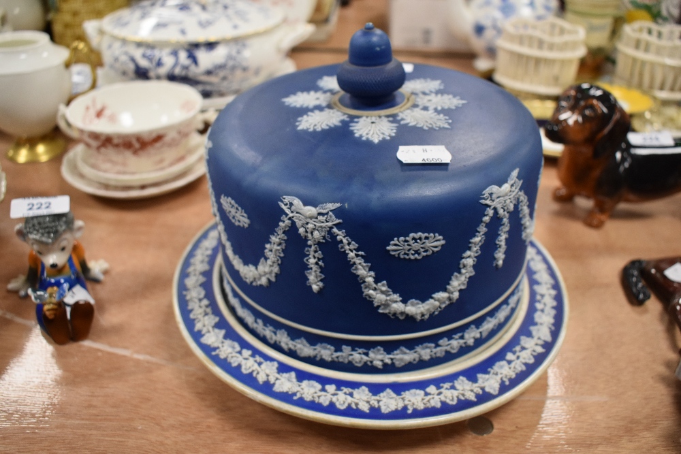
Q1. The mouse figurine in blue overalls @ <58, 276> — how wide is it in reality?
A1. 6.2cm

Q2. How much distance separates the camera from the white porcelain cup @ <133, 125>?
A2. 85.9cm

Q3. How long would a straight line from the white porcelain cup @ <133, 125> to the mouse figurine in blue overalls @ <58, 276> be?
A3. 26.6cm

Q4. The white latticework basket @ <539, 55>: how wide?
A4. 10.6cm

